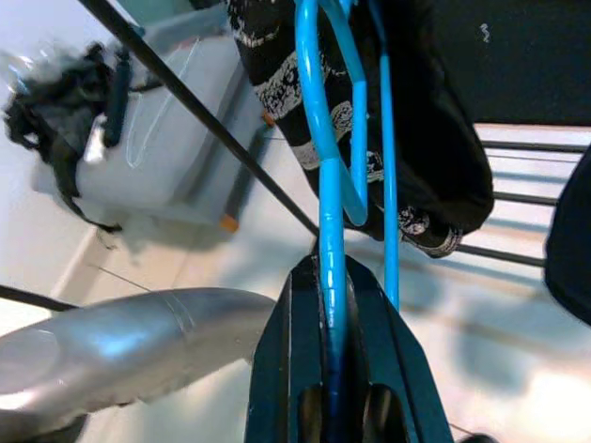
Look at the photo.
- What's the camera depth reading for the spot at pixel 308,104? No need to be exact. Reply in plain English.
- It's about 98mm away.
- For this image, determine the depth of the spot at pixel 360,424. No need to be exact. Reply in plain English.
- Roughly 68mm.
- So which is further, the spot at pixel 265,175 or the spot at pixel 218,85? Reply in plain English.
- It's the spot at pixel 218,85.
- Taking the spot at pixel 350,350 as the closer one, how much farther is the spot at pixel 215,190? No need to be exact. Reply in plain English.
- Something like 790mm.
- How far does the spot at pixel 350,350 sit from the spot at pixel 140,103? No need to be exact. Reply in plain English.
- 980mm or so.
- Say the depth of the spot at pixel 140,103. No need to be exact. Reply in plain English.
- Somewhere near 919mm.
